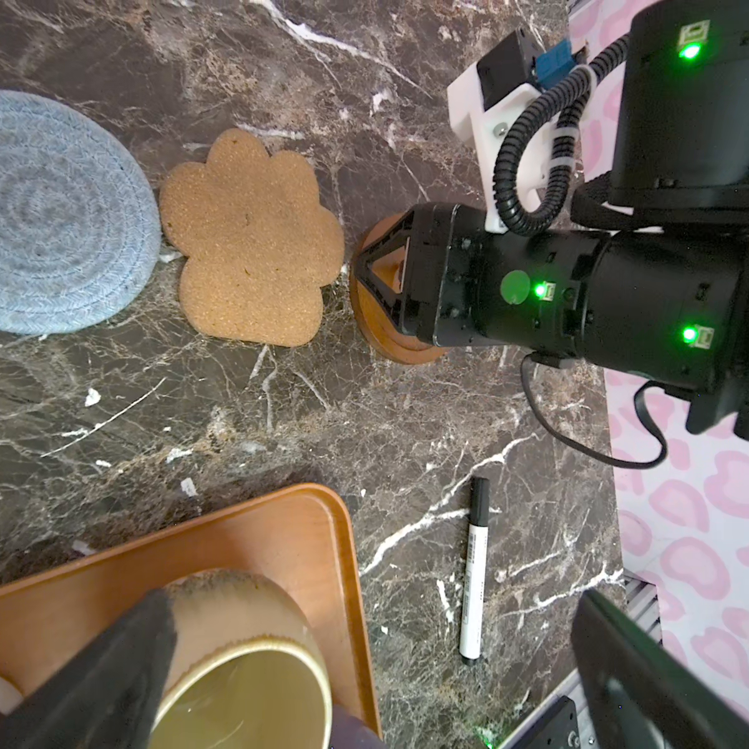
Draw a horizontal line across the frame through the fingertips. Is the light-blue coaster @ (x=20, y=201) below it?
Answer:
No.
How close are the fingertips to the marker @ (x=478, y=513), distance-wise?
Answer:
289mm.
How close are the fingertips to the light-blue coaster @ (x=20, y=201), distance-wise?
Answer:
234mm.
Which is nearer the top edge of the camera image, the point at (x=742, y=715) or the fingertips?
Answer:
The fingertips.
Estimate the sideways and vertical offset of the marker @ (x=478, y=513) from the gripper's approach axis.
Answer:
Right 97mm / down 174mm.
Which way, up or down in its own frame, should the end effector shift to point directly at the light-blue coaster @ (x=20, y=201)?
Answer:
Up.
